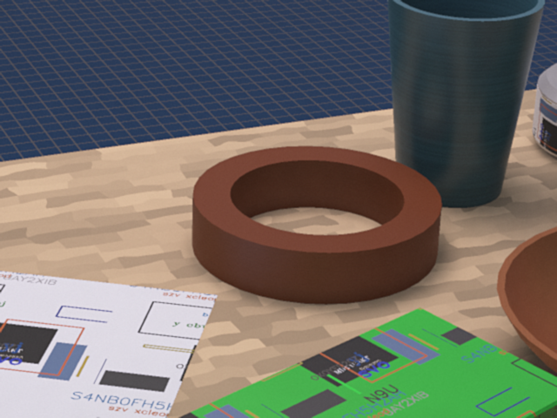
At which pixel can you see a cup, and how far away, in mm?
(459, 90), 751 mm

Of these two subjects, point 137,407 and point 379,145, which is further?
point 379,145

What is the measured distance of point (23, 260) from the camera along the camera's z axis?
721 mm

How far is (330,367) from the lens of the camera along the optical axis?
19.96 inches

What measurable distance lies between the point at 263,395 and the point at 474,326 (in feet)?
0.691

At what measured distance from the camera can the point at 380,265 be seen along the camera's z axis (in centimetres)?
69.6

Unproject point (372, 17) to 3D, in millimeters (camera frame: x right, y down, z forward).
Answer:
(176, -359, 3176)

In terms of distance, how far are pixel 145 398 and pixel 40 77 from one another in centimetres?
226.2

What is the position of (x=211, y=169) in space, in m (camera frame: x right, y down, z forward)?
(-0.030, -0.018, 0.755)

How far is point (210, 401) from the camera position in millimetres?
626

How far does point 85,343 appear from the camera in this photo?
66.0 cm

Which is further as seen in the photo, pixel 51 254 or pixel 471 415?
pixel 51 254

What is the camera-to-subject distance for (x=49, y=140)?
102.48 inches

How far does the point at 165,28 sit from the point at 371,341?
259.8 cm

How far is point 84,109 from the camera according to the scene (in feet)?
8.929

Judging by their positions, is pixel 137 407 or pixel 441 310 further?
pixel 441 310

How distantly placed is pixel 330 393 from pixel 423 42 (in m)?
0.287

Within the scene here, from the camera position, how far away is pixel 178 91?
9.200 ft
